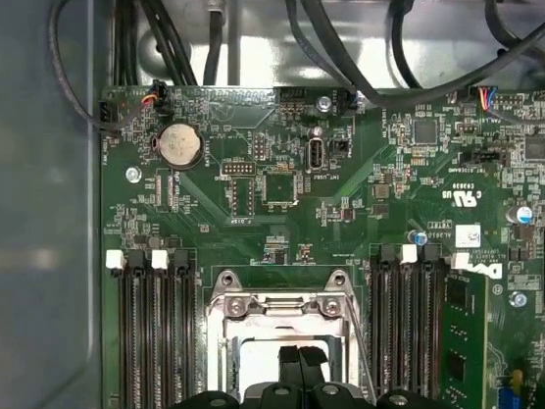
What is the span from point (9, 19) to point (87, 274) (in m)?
0.108

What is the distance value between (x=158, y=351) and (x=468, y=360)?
0.145m

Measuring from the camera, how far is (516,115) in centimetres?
19.8

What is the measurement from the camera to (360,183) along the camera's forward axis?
0.196 meters

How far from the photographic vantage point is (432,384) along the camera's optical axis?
18.9cm

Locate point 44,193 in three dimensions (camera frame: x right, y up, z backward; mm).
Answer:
(-87, 4, -149)

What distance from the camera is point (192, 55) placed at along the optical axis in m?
0.211

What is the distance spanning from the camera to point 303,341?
18.4cm

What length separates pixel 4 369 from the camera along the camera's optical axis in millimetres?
124

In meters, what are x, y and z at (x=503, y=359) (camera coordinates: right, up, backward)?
(0.119, -0.080, -0.195)

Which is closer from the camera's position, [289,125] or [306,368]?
[306,368]

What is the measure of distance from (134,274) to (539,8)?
0.256 metres

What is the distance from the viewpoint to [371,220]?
19.5 centimetres

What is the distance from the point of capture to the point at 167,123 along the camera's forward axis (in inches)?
7.64

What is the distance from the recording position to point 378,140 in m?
0.197

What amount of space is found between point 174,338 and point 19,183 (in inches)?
3.98

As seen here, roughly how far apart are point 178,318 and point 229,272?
0.034 metres

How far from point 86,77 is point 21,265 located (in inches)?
3.74

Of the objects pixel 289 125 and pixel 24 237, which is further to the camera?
pixel 289 125

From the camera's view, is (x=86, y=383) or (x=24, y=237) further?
(x=86, y=383)

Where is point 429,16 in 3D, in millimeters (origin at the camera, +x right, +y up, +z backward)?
(86, 102, -212)
